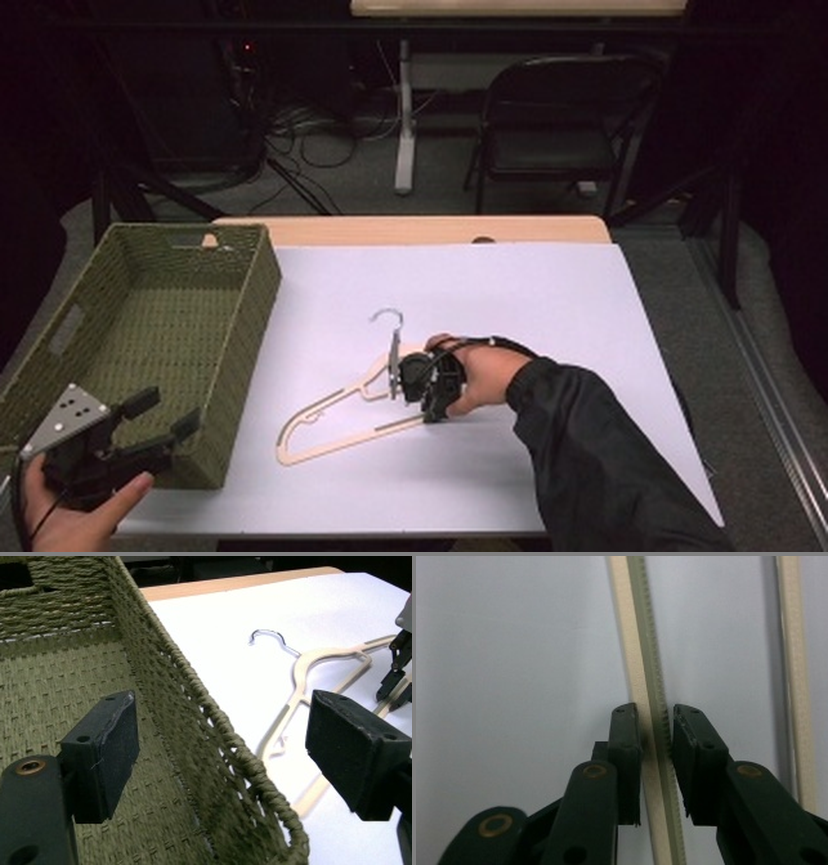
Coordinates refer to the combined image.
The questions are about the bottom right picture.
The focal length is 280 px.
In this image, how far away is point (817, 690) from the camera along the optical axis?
0.089 metres

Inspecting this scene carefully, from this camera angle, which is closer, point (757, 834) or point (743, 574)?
point (757, 834)

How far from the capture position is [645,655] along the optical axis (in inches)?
3.54

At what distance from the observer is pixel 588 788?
6.2 cm

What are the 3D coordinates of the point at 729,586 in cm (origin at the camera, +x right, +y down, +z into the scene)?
(3.4, -3.9, 8.6)

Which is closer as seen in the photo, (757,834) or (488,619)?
(757,834)

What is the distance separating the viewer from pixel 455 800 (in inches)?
4.22

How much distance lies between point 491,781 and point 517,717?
0.028m

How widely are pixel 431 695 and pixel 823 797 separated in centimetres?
15.6

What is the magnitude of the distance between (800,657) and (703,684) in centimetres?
3.2

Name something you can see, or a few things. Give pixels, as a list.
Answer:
- hanger (642, 653)

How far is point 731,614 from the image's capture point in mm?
88

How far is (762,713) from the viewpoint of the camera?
0.092 metres

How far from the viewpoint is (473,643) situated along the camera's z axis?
114 millimetres

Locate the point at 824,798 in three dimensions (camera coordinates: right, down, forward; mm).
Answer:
(72, 31, 96)

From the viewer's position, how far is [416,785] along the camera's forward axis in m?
0.125

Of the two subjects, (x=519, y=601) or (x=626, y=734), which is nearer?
(x=626, y=734)

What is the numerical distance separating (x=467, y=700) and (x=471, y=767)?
0.030 metres
